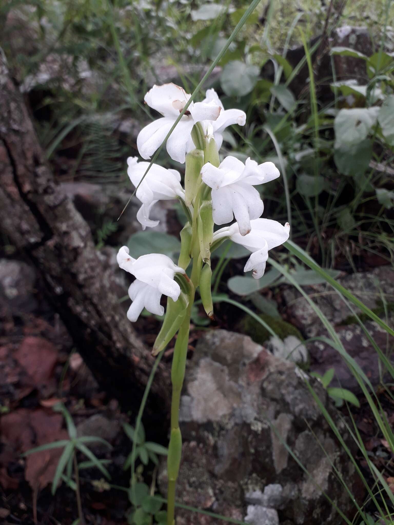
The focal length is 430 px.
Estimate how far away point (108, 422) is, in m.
0.409
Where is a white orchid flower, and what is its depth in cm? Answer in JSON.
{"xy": [170, 114], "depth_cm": 24.1}
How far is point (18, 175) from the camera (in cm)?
35.4
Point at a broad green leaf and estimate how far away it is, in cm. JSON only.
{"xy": [153, 243], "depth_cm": 41.2}
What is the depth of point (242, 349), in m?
0.389
